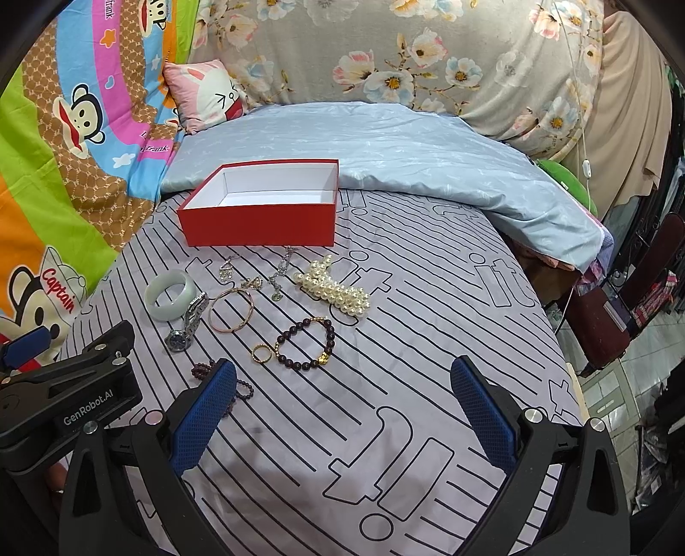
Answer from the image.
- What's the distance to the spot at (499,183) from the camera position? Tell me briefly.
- 54.0 cm.
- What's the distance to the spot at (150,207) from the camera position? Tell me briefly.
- 45.2 cm.
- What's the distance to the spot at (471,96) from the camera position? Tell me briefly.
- 86.4 cm.
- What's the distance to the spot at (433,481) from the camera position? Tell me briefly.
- 16.3 cm.
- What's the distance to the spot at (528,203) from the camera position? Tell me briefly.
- 48.4 cm.
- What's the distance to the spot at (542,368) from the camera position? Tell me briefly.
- 23.0 cm.
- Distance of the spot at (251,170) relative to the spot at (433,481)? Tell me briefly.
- Just about 53.6 cm.
